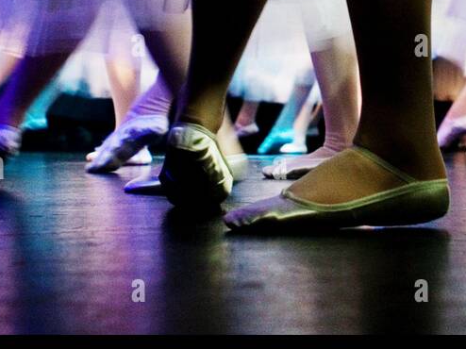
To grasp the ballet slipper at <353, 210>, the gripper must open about 7 cm.
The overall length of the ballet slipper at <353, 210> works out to 22 cm.
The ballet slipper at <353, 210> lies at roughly 181 cm from the camera.
